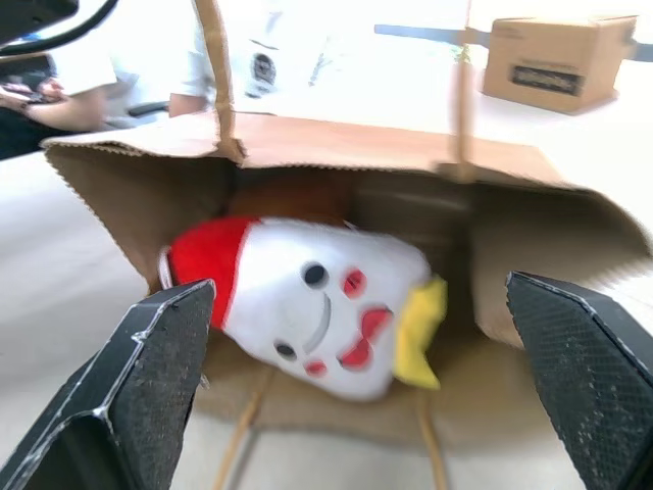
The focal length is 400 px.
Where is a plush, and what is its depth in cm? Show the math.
Position in the image: (337, 303)
Edge pixels: (265, 361), (368, 233)
Size in pixels = sqrt((368 - 265)**2 + (361 - 233)**2) = 164 px
True size ~ 6.8 cm
Depth = focal length * true size / size in pixels = 400 * 6.8 / 164 = 16.6 cm
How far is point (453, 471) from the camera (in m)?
0.15
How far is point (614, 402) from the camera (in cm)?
6.3
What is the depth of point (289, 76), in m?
0.85
